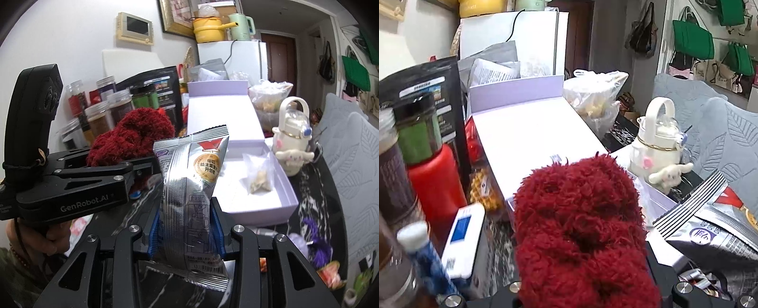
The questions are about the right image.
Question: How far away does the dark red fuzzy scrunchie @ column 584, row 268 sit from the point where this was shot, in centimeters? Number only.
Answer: 6.0

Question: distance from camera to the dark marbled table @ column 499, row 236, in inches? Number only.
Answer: 12.9

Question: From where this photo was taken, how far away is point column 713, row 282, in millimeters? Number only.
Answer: 83

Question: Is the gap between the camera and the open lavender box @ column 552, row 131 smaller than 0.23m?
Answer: no

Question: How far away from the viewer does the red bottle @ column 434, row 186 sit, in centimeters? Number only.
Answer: 23.9

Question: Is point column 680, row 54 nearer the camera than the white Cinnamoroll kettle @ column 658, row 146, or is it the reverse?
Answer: white Cinnamoroll kettle @ column 658, row 146

